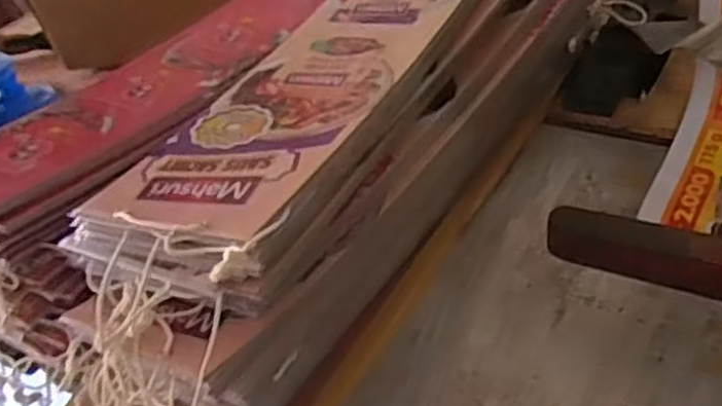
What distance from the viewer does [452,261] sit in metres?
0.582

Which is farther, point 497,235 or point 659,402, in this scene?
point 497,235

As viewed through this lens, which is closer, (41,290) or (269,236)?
(269,236)

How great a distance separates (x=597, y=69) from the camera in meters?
0.712

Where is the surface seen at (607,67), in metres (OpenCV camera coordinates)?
(0.244, -0.133, 0.713)

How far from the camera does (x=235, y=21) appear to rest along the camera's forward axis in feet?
2.457

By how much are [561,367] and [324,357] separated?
0.163 m

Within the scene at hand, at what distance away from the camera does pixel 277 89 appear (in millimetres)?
549

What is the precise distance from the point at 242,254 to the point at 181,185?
10.1 cm

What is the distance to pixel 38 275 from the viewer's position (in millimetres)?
550

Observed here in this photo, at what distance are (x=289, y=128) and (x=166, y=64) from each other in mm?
238

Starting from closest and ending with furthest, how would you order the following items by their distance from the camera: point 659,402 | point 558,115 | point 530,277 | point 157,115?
1. point 659,402
2. point 530,277
3. point 157,115
4. point 558,115

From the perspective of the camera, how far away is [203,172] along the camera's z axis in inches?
18.90

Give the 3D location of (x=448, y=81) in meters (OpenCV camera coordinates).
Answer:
(0.075, -0.099, 0.611)

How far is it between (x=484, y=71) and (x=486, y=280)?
18.8 cm

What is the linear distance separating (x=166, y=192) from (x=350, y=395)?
0.177 meters

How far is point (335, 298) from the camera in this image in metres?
0.519

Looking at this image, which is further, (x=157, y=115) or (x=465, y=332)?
(x=157, y=115)

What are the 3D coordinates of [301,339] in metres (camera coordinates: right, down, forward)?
(-0.036, 0.091, 0.498)

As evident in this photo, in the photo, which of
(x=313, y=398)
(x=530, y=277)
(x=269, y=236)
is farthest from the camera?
(x=530, y=277)

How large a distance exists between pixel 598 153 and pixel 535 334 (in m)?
0.224

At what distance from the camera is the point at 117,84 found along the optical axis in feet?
2.220

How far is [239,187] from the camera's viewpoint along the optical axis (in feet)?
1.483
